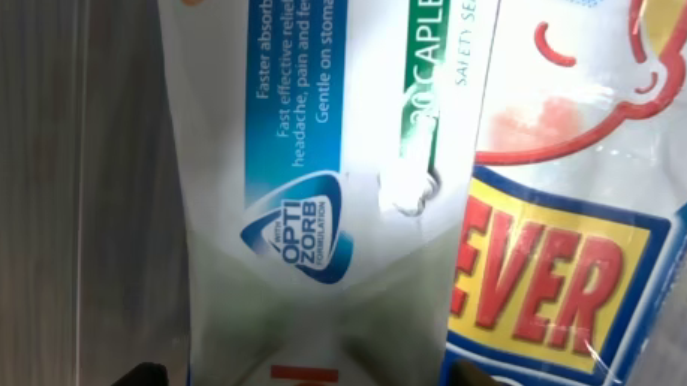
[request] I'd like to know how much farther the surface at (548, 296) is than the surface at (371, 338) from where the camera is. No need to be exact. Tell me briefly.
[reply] The surface at (548, 296) is farther from the camera than the surface at (371, 338) by 26 mm.
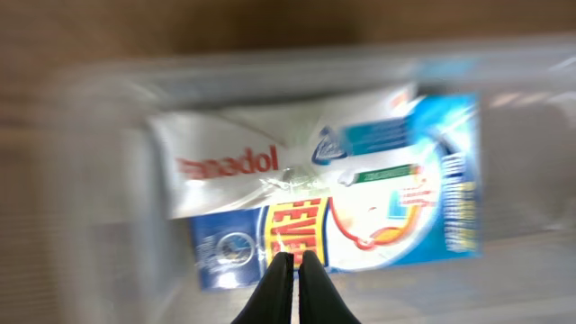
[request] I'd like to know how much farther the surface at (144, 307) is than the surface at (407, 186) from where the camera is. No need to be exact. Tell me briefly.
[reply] The surface at (144, 307) is farther from the camera than the surface at (407, 186) by 28 mm.
